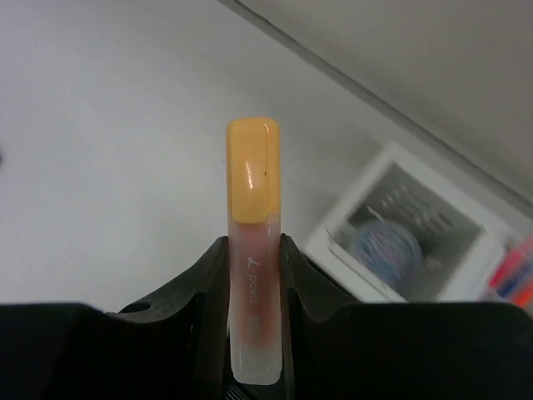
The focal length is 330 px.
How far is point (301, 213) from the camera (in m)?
0.351
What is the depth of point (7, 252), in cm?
32.1
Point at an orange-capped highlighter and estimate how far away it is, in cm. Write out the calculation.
Location: (252, 137)
Edges: (252, 118), (256, 383)
Size in the image = √((256 - 252)² + (383 - 118)²) = 265 px
Real size ≈ 12.0 cm
Depth = focal length × real size / size in the image = 330 × 12.0 / 265 = 14.9 cm
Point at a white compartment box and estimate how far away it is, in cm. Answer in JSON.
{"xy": [398, 189], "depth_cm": 24.3}
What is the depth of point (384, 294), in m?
0.200
